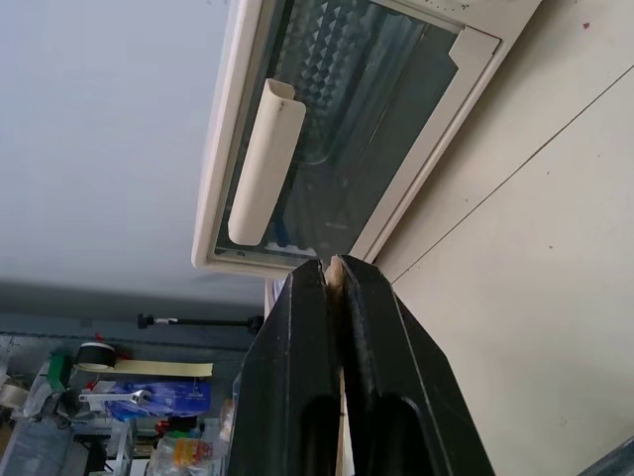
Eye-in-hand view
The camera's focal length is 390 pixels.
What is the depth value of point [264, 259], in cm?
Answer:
About 37.4 cm.
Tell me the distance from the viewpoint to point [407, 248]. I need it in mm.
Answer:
That's 391 mm.
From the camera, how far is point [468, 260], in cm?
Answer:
Close to 30.3 cm.
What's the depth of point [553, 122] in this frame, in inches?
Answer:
The camera is 9.6 in from point [553, 122].
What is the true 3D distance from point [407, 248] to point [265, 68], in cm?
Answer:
They're about 21.9 cm apart.
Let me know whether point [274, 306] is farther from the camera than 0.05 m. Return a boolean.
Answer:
True
